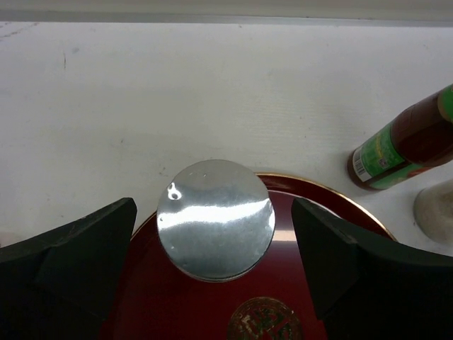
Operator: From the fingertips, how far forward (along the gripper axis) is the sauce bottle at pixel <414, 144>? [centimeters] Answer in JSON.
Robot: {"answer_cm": 6.9}
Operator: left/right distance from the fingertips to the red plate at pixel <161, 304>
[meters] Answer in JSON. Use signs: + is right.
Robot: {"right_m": -0.051}
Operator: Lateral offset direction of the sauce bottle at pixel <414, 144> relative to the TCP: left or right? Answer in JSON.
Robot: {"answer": "right"}
